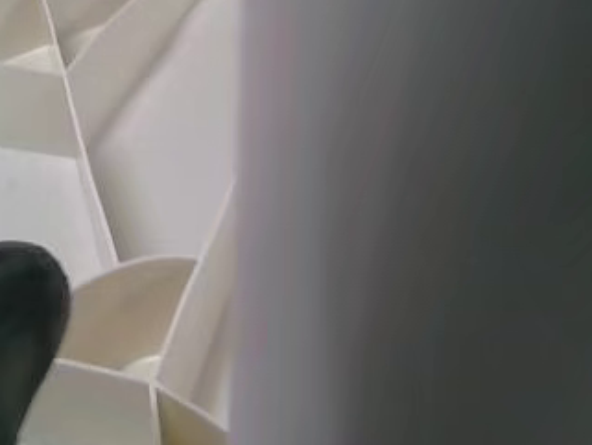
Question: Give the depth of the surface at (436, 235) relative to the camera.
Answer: 65 mm

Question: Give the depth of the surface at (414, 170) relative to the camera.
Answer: 66 mm

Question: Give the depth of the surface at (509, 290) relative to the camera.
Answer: 64 mm

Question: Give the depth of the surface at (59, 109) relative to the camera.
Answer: 213 mm

